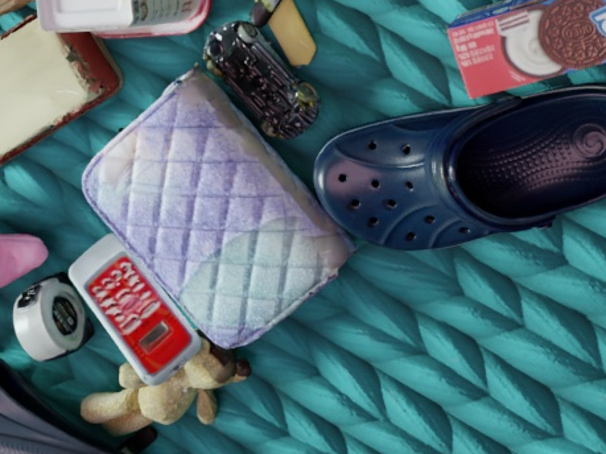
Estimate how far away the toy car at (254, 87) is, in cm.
93.7
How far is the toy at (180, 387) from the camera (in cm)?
100.6
